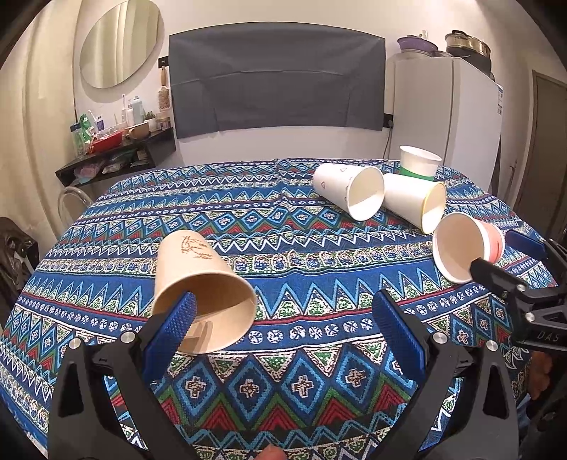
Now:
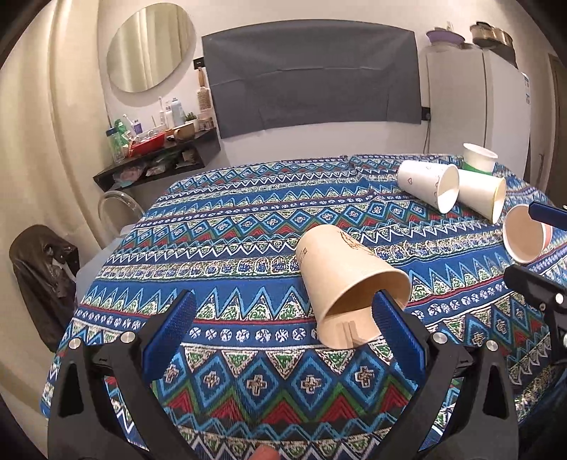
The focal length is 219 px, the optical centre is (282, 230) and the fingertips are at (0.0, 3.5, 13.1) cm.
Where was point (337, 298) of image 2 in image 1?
[157, 298]
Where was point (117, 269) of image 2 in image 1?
[50, 262]
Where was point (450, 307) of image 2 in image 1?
[324, 332]
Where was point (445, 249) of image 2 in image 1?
[345, 262]
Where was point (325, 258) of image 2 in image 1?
[164, 259]
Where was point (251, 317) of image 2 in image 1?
[123, 312]
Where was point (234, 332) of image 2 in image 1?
[109, 322]
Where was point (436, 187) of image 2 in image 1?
[346, 191]
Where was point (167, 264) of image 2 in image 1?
[83, 259]
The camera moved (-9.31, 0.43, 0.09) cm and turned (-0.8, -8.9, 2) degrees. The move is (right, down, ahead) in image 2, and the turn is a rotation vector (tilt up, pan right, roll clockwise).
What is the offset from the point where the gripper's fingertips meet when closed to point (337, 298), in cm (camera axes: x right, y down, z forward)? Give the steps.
In image 1: (157, 298)
Lens distortion: too large to triangulate
Depth ≈ 11.4 cm
Right of the camera ≈ 3.0 cm
Down from the camera ≈ 3.8 cm
Offset = (right, down, depth) - fingertips = (3.0, 3.8, 11.4) - (0.0, 3.5, 13.1) = (3.0, 0.3, -1.7) cm
Between the fingers? maybe
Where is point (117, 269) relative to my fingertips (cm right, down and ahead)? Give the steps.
In image 1: (50, 262)
Lens distortion: too large to triangulate
Depth ≈ 24.3 cm
Right of the camera ≈ -23.7 cm
Down from the camera ≈ 5.5 cm
Offset = (right, down, depth) - fingertips = (-23.7, 5.5, 24.3) - (0.0, 3.5, 13.1) = (-23.7, 2.0, 11.2) cm
Between the fingers? no
